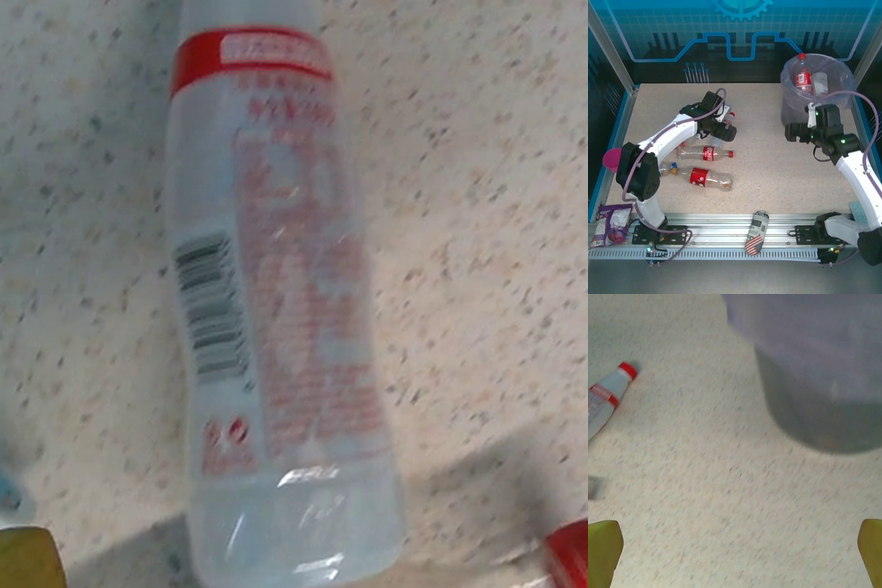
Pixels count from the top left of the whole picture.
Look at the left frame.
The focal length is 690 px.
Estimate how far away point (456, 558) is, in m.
0.219
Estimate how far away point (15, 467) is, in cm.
21.4
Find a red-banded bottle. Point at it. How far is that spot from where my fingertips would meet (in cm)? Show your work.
Where the fingertips would meet: at (399, 569), depth ≈ 9.3 cm
Red-banded bottle: at (276, 281), depth ≈ 16.3 cm
Forward = object depth - fingertip depth = 16.3 - 9.3 = 7.0 cm
Right of the fingertips ≈ -2.8 cm
Down from the fingertips ≈ -4.3 cm
Distance = sqrt(forward^2 + right^2 + down^2) = sqrt(7.0^2 + (-2.8)^2 + (-4.3)^2) = 8.7 cm
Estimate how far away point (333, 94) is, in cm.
18.5
